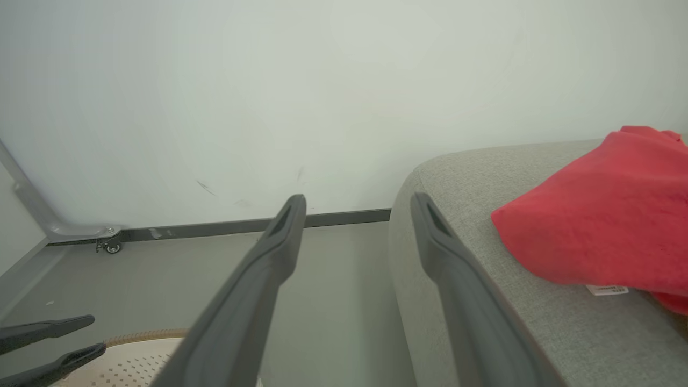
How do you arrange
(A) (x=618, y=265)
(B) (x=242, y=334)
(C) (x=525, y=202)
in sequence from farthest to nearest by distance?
(C) (x=525, y=202)
(A) (x=618, y=265)
(B) (x=242, y=334)

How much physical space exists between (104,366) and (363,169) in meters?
0.666

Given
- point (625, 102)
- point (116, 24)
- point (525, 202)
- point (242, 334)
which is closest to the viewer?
point (242, 334)

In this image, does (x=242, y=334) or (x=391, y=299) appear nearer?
(x=242, y=334)

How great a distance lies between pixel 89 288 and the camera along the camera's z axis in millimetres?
703

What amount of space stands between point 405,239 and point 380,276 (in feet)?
1.081

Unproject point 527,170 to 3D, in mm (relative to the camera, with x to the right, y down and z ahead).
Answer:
(234, -56, 342)

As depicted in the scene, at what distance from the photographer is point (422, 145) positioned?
702mm

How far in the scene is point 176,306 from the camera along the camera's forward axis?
653mm

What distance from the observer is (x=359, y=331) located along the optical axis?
0.586 m

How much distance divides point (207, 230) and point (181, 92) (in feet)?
1.368

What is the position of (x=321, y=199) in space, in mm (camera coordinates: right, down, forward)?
(-73, -44, 794)

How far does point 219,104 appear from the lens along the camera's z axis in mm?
622

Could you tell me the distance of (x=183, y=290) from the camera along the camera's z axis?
2.268ft

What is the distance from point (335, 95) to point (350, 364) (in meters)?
0.586

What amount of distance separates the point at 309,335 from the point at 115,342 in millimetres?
344

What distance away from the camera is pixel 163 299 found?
672 millimetres

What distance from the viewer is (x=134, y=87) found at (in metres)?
0.592

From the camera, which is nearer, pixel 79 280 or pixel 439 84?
pixel 439 84

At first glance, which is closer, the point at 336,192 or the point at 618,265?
the point at 618,265

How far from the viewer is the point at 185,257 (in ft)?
2.569

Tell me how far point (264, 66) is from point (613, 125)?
87.9 centimetres

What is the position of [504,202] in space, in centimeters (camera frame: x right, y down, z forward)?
(18.0, -1.2, 30.0)
